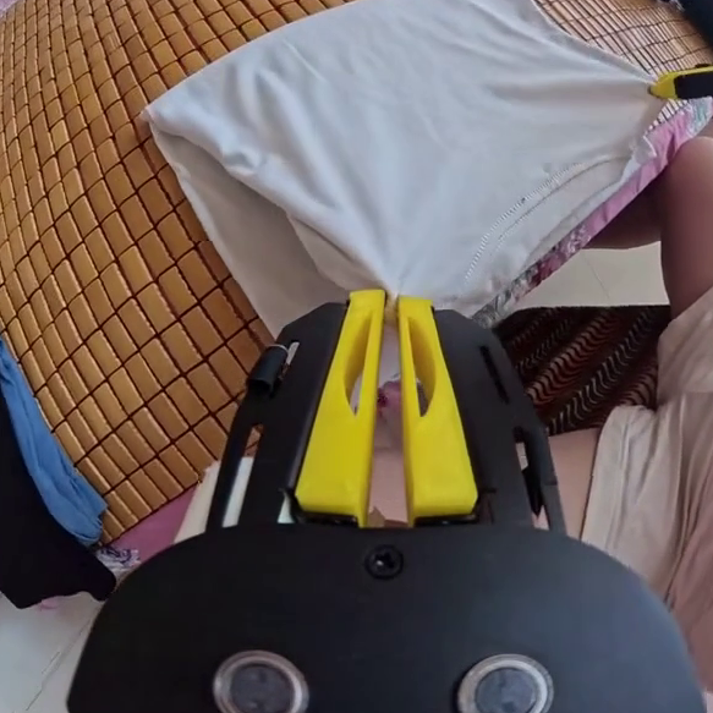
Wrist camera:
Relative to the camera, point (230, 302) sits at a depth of 29.8cm.
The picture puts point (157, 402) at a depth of 30.2cm.
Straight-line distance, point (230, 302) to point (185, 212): 9.7cm.
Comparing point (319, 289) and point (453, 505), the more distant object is point (319, 289).
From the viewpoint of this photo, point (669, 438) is 25.5cm away.
